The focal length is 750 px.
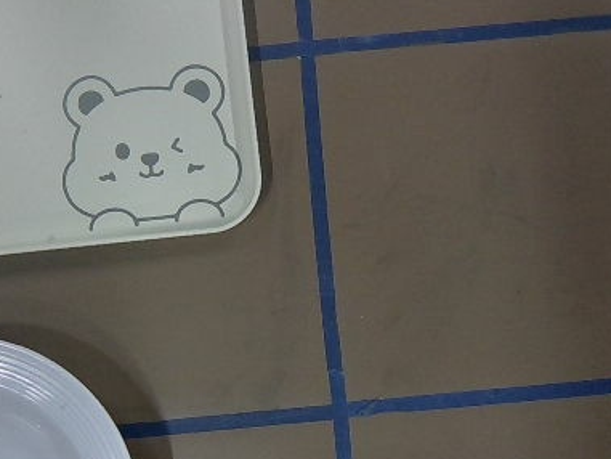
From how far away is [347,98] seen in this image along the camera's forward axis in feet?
1.634

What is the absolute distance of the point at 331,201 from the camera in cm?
49.1

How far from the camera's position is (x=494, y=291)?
48.7cm

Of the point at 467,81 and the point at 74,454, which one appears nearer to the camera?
the point at 74,454

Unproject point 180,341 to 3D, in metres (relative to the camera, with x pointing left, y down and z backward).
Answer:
(0.081, 0.073, -0.481)

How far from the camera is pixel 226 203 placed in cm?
48.8

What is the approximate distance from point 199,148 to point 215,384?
0.154m

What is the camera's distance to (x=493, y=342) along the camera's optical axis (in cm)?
48.3

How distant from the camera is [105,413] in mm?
445

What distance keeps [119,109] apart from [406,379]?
256 mm

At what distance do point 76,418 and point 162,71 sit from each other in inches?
8.96

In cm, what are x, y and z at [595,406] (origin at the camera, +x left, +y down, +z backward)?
(-18.9, 11.5, -48.0)

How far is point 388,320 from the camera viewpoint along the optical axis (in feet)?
1.588

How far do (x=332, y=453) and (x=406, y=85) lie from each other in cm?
24.5

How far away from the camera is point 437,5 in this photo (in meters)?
0.505

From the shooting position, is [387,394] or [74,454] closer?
[74,454]

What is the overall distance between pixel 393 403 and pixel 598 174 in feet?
0.662

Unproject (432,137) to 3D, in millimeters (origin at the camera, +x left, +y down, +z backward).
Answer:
(-83, -60, -496)

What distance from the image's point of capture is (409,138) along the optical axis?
49.6 centimetres

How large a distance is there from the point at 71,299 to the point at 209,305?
0.090 metres
